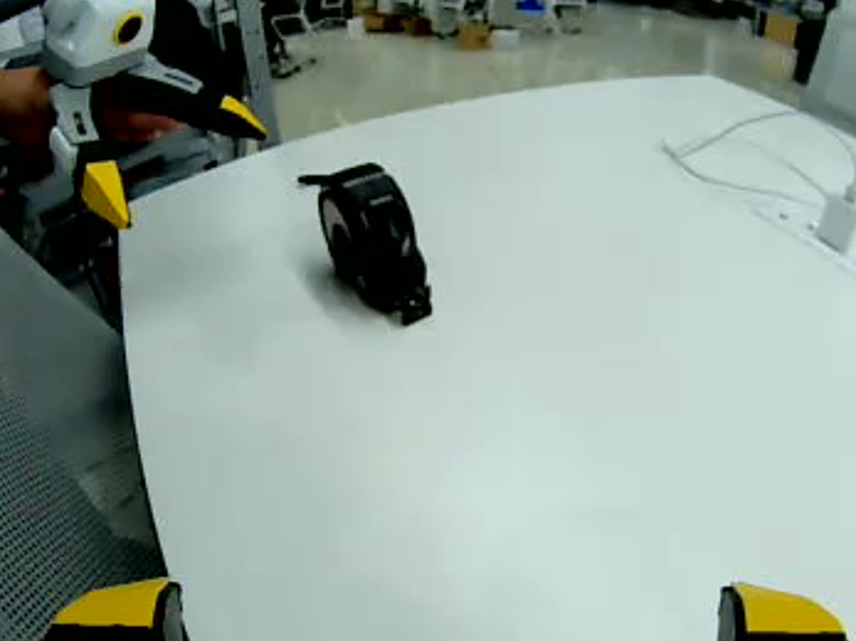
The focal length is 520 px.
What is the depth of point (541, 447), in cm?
26.3
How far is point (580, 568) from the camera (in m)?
0.21
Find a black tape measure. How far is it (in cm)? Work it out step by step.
Position in the image: (371, 232)
Edges: (345, 172), (407, 325)
Span in pixels = √((407 − 345)² + (325 − 172)²) = 165 px
Physical span ≈ 10.8 cm
Depth = focal length × physical span ÷ span in pixels = 520 × 10.8 ÷ 165 = 34.0 cm
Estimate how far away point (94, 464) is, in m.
0.26
